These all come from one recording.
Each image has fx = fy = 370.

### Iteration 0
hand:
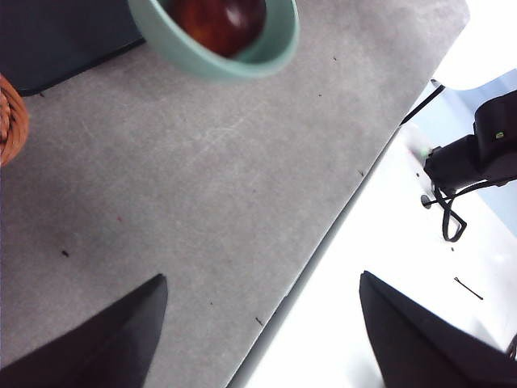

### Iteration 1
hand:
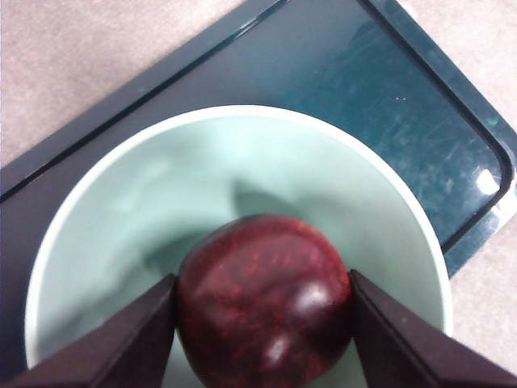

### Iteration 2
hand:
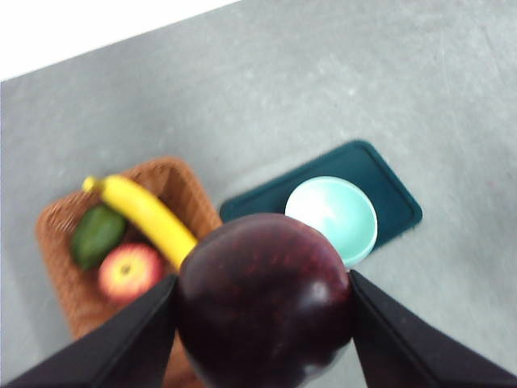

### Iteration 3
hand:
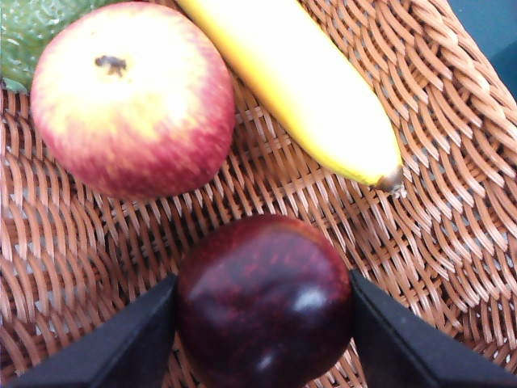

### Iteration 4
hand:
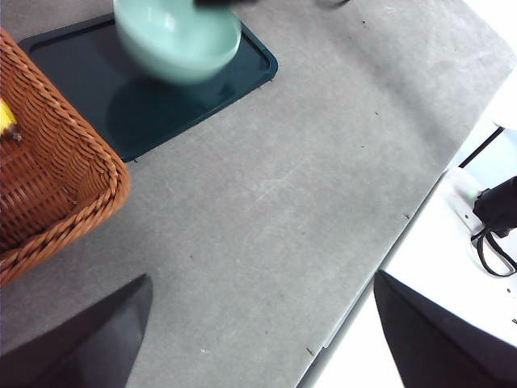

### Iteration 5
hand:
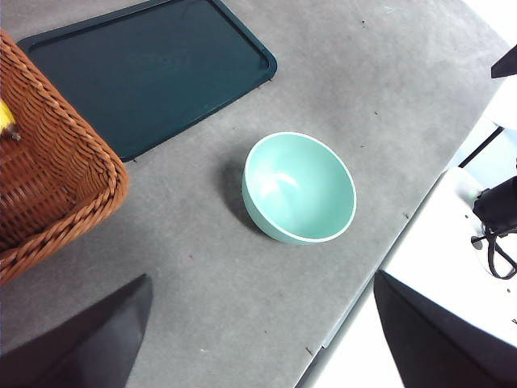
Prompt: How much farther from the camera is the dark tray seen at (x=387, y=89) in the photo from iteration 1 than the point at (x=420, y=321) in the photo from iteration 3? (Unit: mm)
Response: 99

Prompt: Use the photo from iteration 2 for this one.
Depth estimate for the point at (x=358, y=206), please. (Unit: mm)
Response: 503

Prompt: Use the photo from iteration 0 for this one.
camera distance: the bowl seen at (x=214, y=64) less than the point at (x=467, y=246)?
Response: Yep.

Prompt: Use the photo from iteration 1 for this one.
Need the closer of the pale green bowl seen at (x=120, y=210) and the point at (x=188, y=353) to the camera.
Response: point at (x=188, y=353)

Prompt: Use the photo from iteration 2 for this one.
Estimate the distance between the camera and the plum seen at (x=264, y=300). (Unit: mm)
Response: 95

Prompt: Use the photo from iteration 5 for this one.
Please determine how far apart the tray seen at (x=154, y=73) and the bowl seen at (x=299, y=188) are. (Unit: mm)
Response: 209

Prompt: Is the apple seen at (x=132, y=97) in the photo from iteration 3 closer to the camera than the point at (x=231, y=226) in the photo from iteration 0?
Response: Yep.

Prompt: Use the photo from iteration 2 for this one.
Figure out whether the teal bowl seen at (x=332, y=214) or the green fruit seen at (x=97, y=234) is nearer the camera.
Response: green fruit

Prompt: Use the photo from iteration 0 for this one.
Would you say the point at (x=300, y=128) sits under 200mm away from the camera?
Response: Nope.

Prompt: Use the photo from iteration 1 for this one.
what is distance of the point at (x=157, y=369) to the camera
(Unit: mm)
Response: 100

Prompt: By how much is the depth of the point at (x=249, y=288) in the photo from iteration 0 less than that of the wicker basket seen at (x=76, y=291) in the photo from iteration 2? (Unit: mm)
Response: 103

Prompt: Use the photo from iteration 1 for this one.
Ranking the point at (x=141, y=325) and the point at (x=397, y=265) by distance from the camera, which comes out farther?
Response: point at (x=397, y=265)

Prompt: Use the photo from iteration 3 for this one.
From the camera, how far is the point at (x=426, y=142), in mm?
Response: 148

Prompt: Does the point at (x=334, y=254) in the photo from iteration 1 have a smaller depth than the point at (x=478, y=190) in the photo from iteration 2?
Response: Yep.

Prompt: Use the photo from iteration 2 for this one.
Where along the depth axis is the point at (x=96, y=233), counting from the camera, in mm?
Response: 438

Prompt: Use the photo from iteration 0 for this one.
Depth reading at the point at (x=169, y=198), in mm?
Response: 305

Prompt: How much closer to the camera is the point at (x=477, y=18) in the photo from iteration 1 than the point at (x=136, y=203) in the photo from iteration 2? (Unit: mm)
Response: 243

